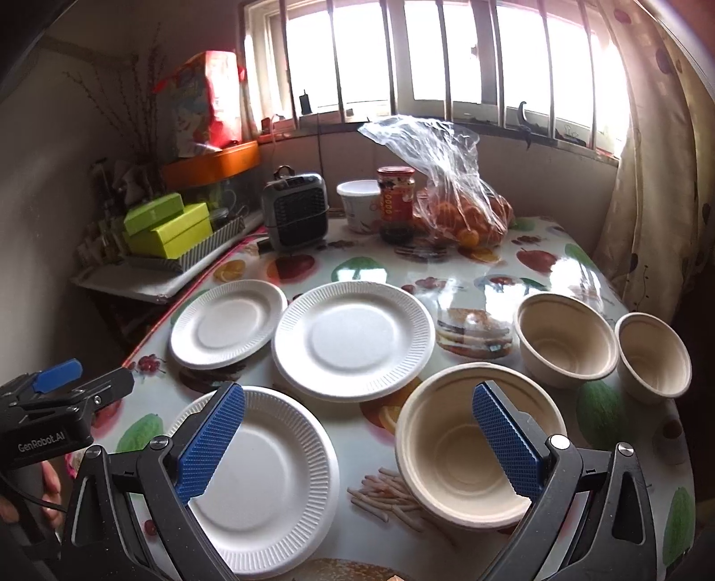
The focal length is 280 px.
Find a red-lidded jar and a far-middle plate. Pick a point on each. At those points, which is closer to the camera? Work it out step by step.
Red-lidded jar: pixel (396, 180), depth ≈ 42.1 cm
Far-middle plate: pixel (348, 339), depth ≈ 30.0 cm
Comparison: 30.0 < 42.1
Closer to the camera: far-middle plate
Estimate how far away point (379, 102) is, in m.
0.575
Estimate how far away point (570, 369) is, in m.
0.231
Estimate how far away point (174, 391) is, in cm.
25.9
